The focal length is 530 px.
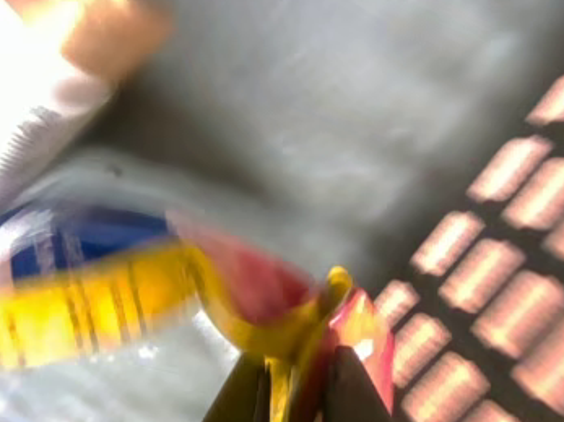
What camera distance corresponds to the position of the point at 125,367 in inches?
9.24

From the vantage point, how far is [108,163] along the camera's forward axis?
20.3 centimetres

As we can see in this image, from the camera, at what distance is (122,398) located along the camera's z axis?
0.239 meters

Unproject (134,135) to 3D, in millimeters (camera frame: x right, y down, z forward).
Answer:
(-57, -29, 201)

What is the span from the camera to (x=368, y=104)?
0.211 m

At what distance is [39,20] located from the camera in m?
0.151

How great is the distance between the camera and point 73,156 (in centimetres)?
20.0

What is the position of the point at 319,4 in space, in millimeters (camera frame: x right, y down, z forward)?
(14, -78, 195)

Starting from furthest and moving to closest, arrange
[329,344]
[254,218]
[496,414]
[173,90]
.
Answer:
[254,218] → [173,90] → [496,414] → [329,344]

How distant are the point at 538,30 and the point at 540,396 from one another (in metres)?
0.141

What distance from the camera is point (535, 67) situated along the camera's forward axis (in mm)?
213

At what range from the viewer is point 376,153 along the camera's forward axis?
0.218m

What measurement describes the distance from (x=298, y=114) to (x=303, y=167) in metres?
0.022

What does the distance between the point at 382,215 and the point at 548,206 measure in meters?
0.066

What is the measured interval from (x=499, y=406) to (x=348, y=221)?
9.4 centimetres

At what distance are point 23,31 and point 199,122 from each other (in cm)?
7.0

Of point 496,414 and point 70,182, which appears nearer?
point 496,414

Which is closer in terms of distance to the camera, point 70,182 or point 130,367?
point 70,182

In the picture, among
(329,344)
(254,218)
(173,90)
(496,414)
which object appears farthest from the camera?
(254,218)

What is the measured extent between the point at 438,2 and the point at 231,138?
9.6 cm

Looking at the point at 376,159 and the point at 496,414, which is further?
the point at 376,159

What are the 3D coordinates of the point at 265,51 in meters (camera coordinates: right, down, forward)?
(-0.006, -0.061, 0.198)

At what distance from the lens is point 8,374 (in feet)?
0.740
